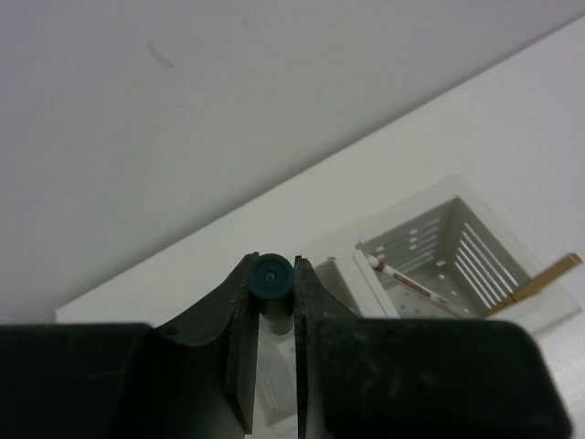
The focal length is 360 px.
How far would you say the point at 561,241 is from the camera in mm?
326

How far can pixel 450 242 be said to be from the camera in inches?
10.97

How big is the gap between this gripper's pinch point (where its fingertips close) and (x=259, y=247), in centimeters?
26.3

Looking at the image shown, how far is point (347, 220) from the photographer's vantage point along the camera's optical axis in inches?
15.64

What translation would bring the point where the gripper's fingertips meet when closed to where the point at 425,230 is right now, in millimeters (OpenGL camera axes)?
(98, 11, -104)

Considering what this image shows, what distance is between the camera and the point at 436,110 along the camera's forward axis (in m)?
0.448

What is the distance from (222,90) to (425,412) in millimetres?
348

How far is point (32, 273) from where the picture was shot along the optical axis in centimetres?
40.0

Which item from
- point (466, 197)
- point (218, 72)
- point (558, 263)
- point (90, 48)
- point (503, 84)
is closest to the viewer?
point (558, 263)

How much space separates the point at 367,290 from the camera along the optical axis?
0.711 feet

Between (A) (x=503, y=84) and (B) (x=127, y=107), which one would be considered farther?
(A) (x=503, y=84)

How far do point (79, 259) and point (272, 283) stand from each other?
38.6cm

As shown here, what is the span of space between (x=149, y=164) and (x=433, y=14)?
33.6 centimetres

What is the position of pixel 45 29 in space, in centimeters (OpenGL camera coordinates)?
(-17.8, 13.5, -25.3)

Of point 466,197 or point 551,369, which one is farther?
point 551,369

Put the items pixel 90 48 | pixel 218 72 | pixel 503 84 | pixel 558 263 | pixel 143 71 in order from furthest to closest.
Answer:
pixel 503 84 → pixel 218 72 → pixel 143 71 → pixel 90 48 → pixel 558 263

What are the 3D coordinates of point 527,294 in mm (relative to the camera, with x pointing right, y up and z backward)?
(127, -41, -194)

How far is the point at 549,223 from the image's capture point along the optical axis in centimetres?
33.8

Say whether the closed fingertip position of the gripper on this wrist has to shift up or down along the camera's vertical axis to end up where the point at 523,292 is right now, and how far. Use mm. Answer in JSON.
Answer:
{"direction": "down", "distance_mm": 21}

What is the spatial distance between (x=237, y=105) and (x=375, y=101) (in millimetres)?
172

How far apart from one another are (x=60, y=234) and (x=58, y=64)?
0.609 ft

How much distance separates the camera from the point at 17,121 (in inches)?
11.27

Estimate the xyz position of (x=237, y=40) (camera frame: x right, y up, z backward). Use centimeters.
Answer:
(-5.2, 15.7, -31.2)

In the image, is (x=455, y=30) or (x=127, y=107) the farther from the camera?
(x=455, y=30)

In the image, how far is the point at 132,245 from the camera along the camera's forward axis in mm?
432

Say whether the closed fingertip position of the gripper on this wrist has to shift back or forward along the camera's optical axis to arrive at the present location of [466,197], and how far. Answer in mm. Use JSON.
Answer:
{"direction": "forward", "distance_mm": 83}

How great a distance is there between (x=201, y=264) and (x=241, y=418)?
343 millimetres
